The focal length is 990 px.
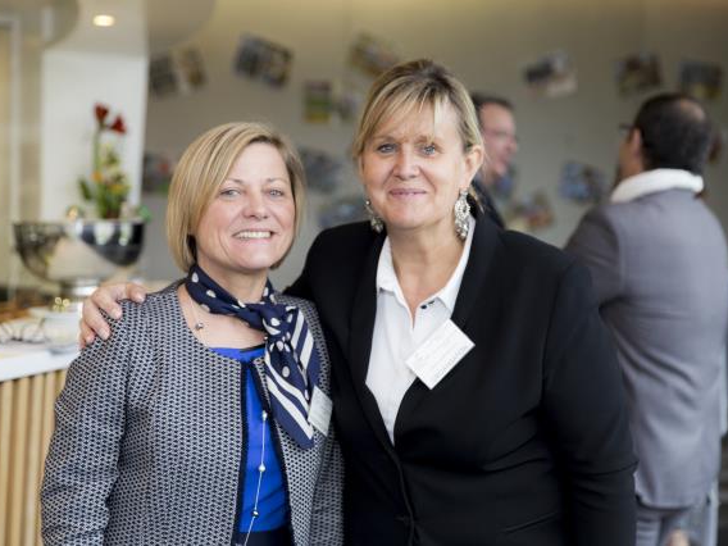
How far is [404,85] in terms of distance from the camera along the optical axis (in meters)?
1.80

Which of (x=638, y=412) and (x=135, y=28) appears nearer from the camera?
(x=638, y=412)

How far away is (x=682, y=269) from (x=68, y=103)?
2.96 metres

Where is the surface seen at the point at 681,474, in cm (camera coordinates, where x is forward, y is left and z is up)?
(265, -84, -54)

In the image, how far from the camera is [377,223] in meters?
1.97

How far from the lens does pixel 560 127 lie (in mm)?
7216

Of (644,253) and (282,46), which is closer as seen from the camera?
(644,253)

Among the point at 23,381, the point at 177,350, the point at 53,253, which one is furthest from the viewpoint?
the point at 53,253

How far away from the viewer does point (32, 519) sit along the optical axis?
104 inches

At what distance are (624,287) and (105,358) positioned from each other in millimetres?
1496

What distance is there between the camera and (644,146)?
2810mm

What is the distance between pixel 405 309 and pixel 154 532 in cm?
59

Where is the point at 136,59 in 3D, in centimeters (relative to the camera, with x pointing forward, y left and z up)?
(463, 106, 100)

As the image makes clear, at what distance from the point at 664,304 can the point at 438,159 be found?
110 centimetres

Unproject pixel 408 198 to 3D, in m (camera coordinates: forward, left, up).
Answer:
(1.78, -0.08, 0.13)

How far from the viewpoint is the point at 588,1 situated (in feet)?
23.5

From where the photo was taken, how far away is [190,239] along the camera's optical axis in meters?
1.82

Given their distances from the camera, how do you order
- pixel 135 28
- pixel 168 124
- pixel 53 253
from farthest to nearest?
pixel 168 124
pixel 135 28
pixel 53 253

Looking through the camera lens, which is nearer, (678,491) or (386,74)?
(386,74)

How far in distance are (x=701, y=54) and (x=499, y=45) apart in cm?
158

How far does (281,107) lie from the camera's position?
6771 mm

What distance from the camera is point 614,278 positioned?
8.63ft

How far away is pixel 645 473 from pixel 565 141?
4.87 meters
